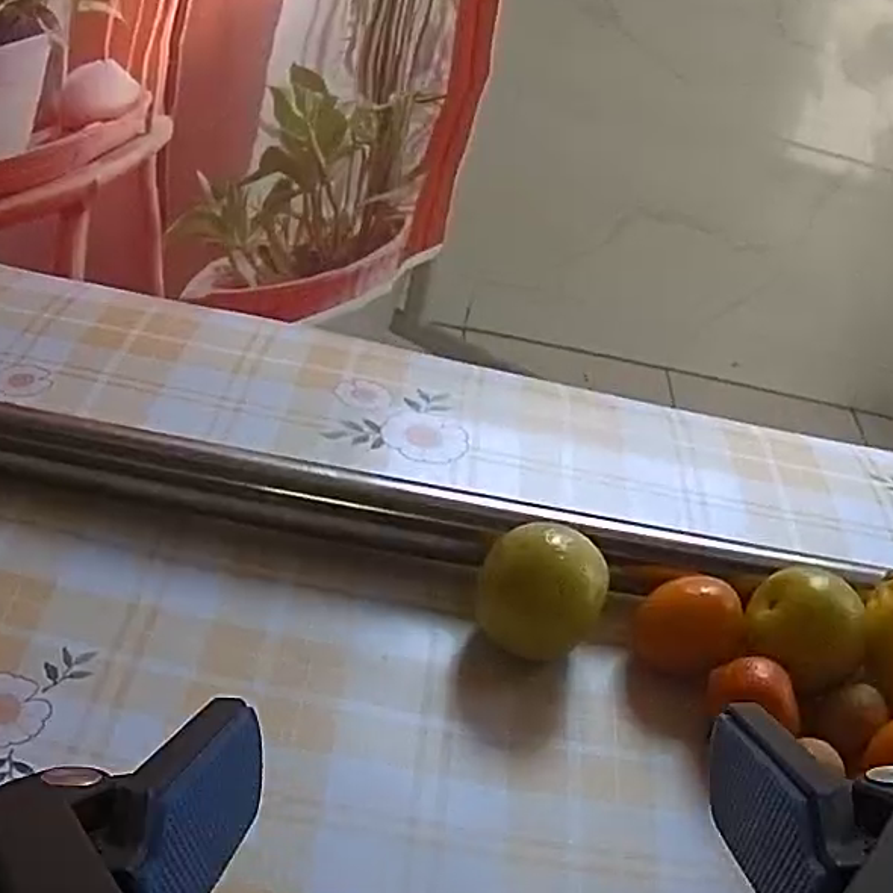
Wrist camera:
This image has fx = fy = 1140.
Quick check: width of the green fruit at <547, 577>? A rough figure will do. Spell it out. four centimetres
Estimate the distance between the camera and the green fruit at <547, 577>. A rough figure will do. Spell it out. thirty-eight centimetres
